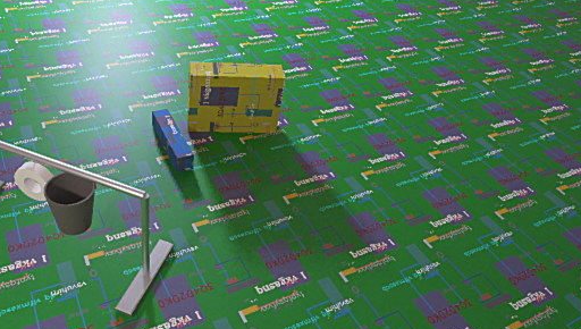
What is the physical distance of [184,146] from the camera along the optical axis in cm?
111.0

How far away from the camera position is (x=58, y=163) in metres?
0.772

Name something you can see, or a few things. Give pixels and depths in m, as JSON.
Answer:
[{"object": "cup", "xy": [70, 193], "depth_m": 0.824}]

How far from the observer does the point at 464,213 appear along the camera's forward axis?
1165mm

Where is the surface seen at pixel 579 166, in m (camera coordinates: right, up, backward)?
(0.717, 0.000, -1.371)

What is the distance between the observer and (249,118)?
122.4 cm

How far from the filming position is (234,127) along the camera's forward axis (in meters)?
1.234

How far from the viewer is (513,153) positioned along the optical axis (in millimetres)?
1366

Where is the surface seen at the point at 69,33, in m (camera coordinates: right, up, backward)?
(-0.669, 0.397, -1.471)

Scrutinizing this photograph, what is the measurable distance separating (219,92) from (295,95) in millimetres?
307

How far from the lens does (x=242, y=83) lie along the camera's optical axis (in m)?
1.152

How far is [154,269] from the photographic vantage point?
89.9 cm
